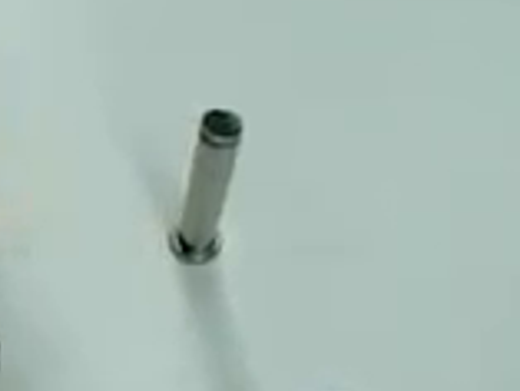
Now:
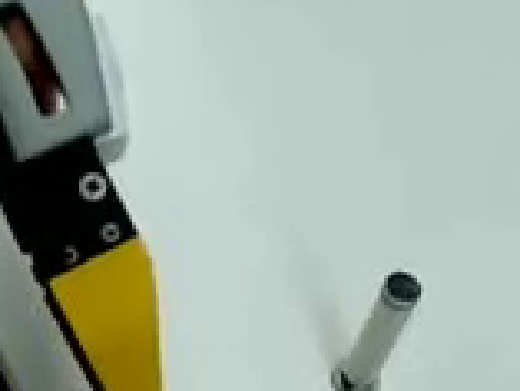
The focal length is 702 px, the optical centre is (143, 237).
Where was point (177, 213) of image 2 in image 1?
[5, 84]
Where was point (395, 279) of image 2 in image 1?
[213, 117]
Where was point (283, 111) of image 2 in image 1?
out of view
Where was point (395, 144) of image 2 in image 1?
[232, 11]
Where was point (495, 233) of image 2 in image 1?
[340, 92]
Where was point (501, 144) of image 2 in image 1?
[347, 8]
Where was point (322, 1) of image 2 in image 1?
out of view
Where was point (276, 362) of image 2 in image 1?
[108, 227]
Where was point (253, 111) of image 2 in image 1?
out of view
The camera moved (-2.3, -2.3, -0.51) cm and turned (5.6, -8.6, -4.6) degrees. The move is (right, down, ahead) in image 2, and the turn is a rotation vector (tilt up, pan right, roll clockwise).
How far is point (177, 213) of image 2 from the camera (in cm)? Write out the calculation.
Match in image 1: (5, 84)
Lens distortion: small
Corrected for the turn = (5, 84) rotated by (-5.6, 8.6, 4.6) degrees = (123, 151)
Shift in y = 151 - 213 = -62 px
Pixels from centre = 151 - 237 = -86 px
Depth = (focal length × move down - pixels from centre × move ahead) / shift = (702 × (-2.3) - (-86) × (-0.51)) / (-62) = (-1614.6 - 43.86) / (-62) = -1658.46 / (-62) = 26.7 cm
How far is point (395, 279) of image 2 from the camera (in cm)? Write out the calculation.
Match in image 1: (213, 117)
Lens distortion: too large to triangulate
Depth by eye ≈ 18.5 cm
